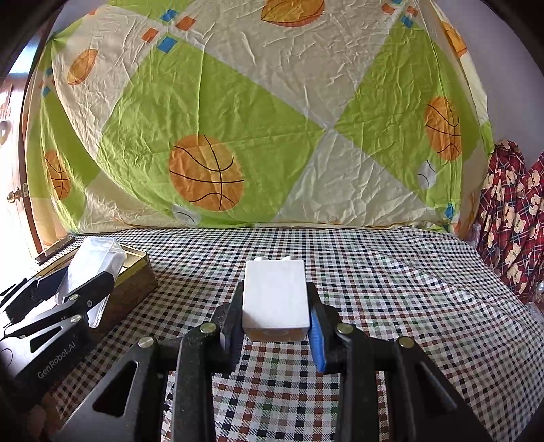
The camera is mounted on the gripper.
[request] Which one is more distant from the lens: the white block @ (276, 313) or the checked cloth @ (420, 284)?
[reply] The checked cloth
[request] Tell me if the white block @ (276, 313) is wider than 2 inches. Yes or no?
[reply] No
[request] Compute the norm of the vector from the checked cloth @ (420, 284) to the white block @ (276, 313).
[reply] 27.8 centimeters
